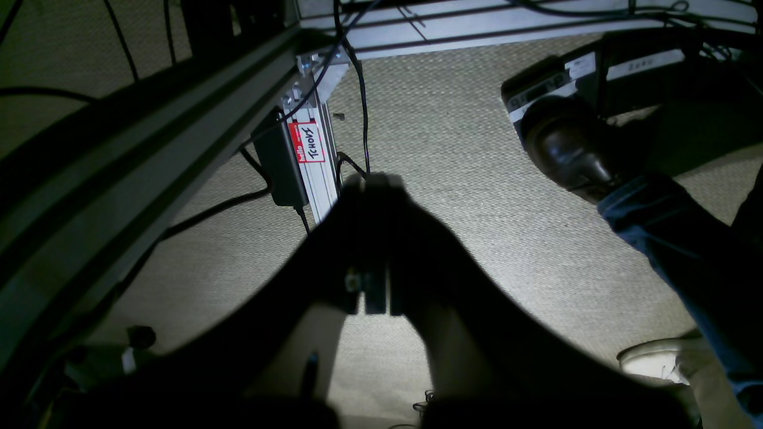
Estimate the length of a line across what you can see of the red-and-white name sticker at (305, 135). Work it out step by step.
True size: about 6.6 cm
Edges: (302, 122), (312, 161)
Size in the image = sqrt((312 - 302)^2 + (161 - 122)^2) = 40 px
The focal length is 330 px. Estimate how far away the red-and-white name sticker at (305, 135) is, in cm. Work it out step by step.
Distance from the camera = focal length * true size / size in the image = 330 * 6.6 / 40 = 54.5 cm
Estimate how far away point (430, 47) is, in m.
0.446
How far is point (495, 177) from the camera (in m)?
0.630
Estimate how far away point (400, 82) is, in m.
0.531
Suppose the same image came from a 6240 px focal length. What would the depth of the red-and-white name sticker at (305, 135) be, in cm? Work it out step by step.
Distance from the camera = focal length * true size / size in the image = 6240 * 6.6 / 40 = 1029.6 cm
